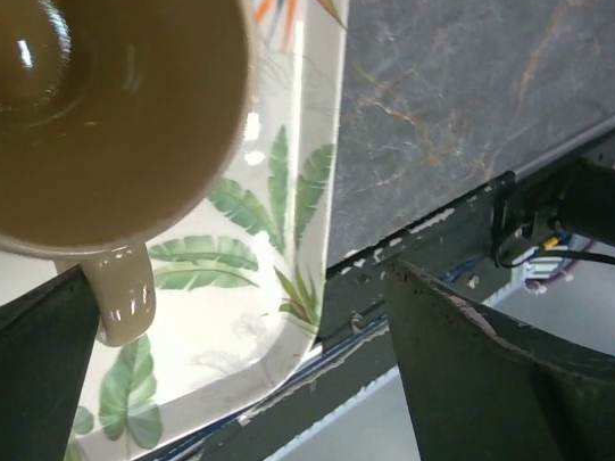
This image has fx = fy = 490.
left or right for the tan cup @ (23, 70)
Relative to my fingers, the tan cup @ (23, 70) is on my left.
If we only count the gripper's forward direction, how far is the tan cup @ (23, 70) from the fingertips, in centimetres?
The fingertips would draw level with the tan cup @ (23, 70) after a forward move of 6.4 centimetres.
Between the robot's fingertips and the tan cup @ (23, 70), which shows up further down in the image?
The robot's fingertips are further down in the image.
